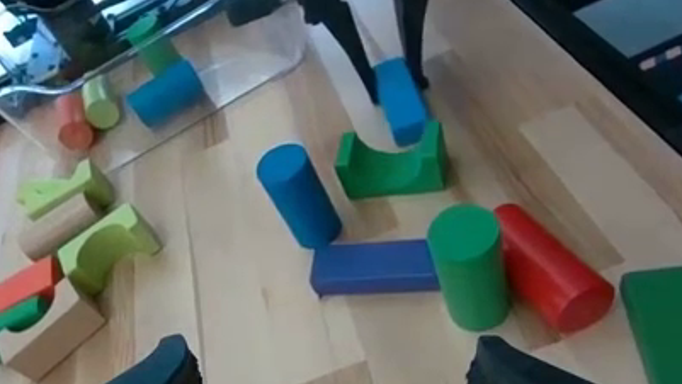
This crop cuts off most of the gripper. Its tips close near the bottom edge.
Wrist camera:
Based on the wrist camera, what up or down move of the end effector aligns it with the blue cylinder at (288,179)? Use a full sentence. The tool-frame vertical offset from the gripper line to the blue cylinder at (288,179) comes out to 0.2 cm up.
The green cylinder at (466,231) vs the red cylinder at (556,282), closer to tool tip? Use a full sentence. Of the green cylinder at (466,231) and the red cylinder at (556,282), the fingers are closer to the green cylinder.
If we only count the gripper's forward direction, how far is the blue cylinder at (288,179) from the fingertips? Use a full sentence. The gripper's remaining advance to be level with the blue cylinder at (288,179) is 18.9 cm.
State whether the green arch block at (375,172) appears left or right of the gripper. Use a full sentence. To bring the tool in line with the green arch block at (375,172), nudge it right.
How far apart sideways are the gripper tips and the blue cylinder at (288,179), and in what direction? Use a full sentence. With respect to the gripper tips, the lateral displacement of the blue cylinder at (288,179) is 0.7 cm to the left.
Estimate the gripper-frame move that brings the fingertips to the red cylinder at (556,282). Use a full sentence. The gripper should go 10.7 cm to the right, 2.9 cm down and 12.1 cm forward.
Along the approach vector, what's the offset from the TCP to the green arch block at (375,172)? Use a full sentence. Moving straight along its axis, the tool tip reaches the level of the green arch block at (375,172) after 23.6 cm.
